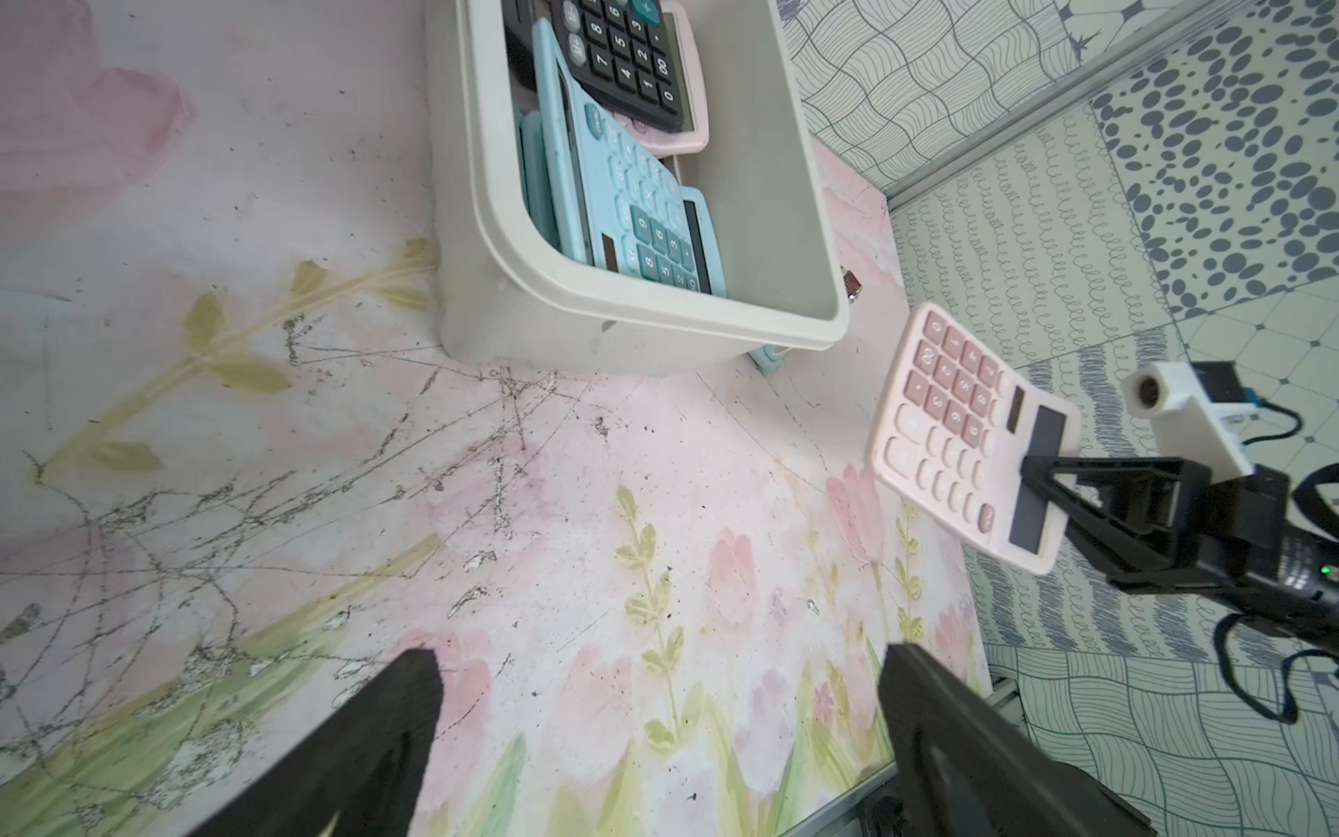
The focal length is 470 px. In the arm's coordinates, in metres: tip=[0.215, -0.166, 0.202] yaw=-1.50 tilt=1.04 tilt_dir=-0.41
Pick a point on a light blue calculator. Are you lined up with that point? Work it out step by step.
Light blue calculator: at (634, 222)
Going straight down, the gripper lands at: (429, 642)
Offset right in the image: about 0.044 m
Offset up in the image: about 0.192 m
Image right, in the arm's axes = (cos(yaw), sin(yaw)) = (cos(-1.50), sin(-1.50)) = (0.071, -0.997)
Image up, in the arm's axes = (-sin(yaw), cos(yaw)) = (0.997, 0.071)
Move = offset right * image right + offset up * image up = 0.044 * (0.071, -0.997) + 0.192 * (0.997, 0.071) = (0.195, -0.030) m
Goal = tip + move = (0.215, -0.166) + (0.195, -0.030) = (0.410, -0.196) m
Length of the move = sqrt(0.195^2 + (-0.030)^2) = 0.197 m
Lined up (within 0.02 m)? 0.197 >= 0.02, so no
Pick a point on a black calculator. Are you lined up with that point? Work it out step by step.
Black calculator: at (616, 39)
Going straight down, the gripper lands at: (429, 642)
Offset right in the image: about 0.025 m
Offset up in the image: about 0.311 m
Image right, in the arm's axes = (cos(yaw), sin(yaw)) = (cos(-1.50), sin(-1.50)) = (0.071, -0.997)
Image up, in the arm's axes = (-sin(yaw), cos(yaw)) = (0.997, 0.071)
Move = offset right * image right + offset up * image up = 0.025 * (0.071, -0.997) + 0.311 * (0.997, 0.071) = (0.312, -0.003) m
Goal = tip + move = (0.215, -0.166) + (0.312, -0.003) = (0.527, -0.169) m
Length of the move = sqrt(0.312^2 + (-0.003)^2) = 0.312 m
Lined up (within 0.02 m)? 0.312 >= 0.02, so no
